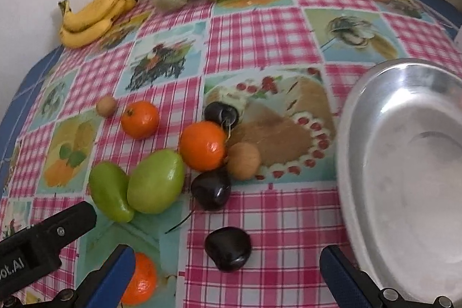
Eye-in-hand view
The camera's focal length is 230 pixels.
**Question:** Is the small brown fruit near (244,160) over 0.05 meters across? (yes/no)
**Answer:** no

**Question:** The dark plum: which way does the metal pan near (349,135) have to move to get there, right or left?
**Answer:** left

**Question:** Which direction in the image, down or up, should the small brown fruit near (244,160) be moved toward the dark plum?
**Answer:** down

